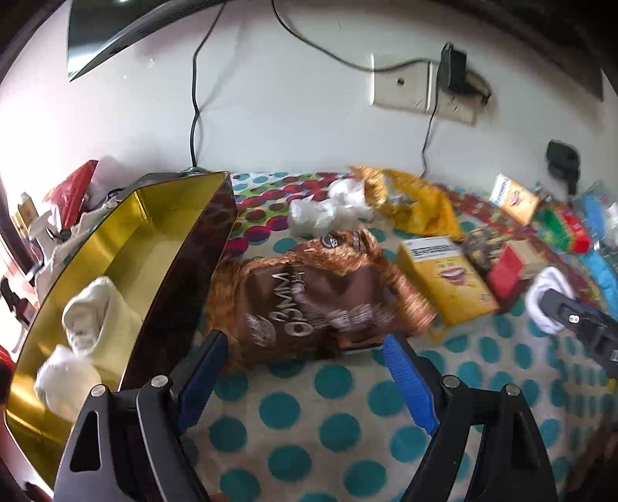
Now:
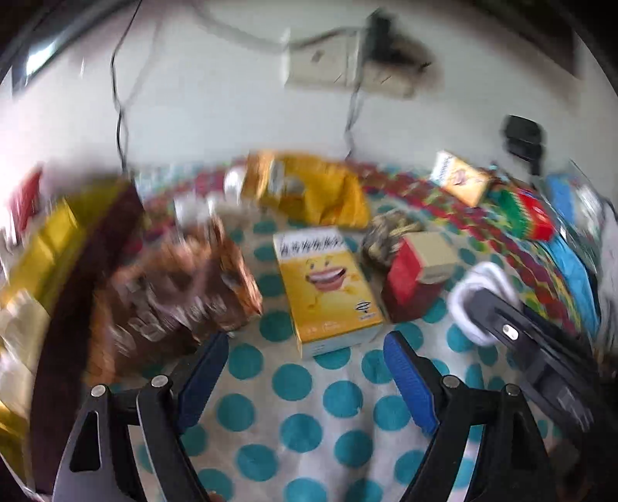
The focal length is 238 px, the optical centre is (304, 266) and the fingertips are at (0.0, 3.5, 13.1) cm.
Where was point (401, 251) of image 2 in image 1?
[504, 254]
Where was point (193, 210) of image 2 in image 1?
[312, 215]
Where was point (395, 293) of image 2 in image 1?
[497, 289]
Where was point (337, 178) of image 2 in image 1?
[433, 194]
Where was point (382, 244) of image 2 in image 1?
[483, 251]
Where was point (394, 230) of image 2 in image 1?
[492, 239]
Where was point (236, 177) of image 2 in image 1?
[345, 186]
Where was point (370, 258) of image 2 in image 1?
[473, 262]
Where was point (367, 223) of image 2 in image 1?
[461, 235]
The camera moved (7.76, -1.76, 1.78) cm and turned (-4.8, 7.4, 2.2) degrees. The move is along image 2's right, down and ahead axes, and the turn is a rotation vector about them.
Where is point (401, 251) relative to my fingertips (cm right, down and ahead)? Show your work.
In image 1: (504, 254)
Lens distortion: too large to triangulate
Depth by eye ≈ 13.5 cm
Right of the camera ≈ 5.8 cm
Down from the camera ≈ -0.9 cm
From the fingertips = (right, down, depth) − fingertips = (5.8, -0.9, 13.5) − (0.0, 3.5, 13.1) = (5.8, -4.4, 0.4) cm
Would the fingertips close on that exact spot? no
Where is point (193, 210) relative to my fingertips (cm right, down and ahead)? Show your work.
In image 1: (312, 215)
Lens distortion: too large to triangulate
Depth by eye ≈ 19.5 cm
Right of the camera ≈ -10.1 cm
Down from the camera ≈ -5.1 cm
From the fingertips = (right, down, depth) − fingertips = (-10.1, -5.1, 19.5) − (0.0, 3.5, 13.1) = (-10.1, -8.6, 6.4) cm
Would the fingertips close on that exact spot? no
